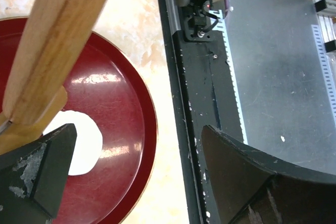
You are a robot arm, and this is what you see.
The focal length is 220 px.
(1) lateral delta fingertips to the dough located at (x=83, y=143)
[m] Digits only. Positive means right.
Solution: -0.073
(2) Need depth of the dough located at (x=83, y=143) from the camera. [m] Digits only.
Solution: 0.299
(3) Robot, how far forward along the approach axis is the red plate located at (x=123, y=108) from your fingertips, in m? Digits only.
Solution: 0.132
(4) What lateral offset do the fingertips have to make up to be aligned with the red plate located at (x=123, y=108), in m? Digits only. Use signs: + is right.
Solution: -0.020
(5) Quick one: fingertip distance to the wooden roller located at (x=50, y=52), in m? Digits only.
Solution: 0.079
